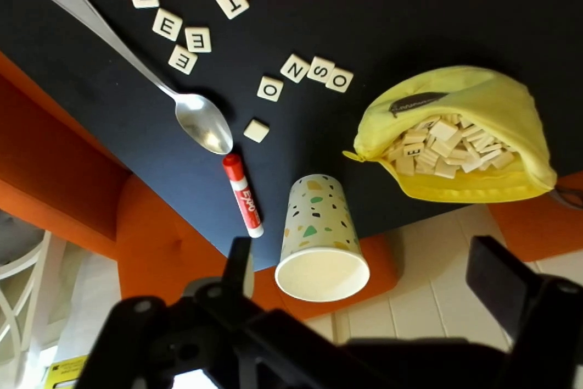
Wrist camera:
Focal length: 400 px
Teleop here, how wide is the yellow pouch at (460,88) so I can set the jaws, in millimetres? ~155 millimetres
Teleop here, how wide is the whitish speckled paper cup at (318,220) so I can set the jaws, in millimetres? ~73 millimetres
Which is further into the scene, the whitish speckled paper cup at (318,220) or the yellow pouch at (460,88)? The whitish speckled paper cup
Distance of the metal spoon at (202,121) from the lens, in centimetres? ~36.8 centimetres
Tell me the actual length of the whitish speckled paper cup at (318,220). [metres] ~0.126 metres
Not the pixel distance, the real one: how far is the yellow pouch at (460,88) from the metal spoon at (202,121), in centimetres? ~22.2 centimetres
